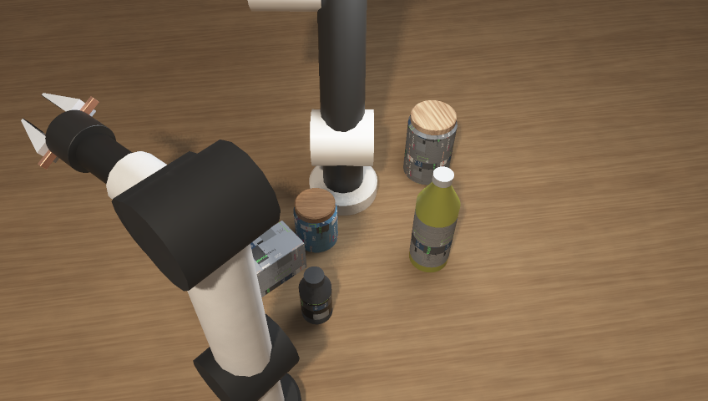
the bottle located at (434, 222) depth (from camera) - 82.9 centimetres
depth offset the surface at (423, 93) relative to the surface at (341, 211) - 24.1 centimetres
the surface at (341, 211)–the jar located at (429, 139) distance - 20.1 centimetres
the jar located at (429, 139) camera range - 96.4 centimetres
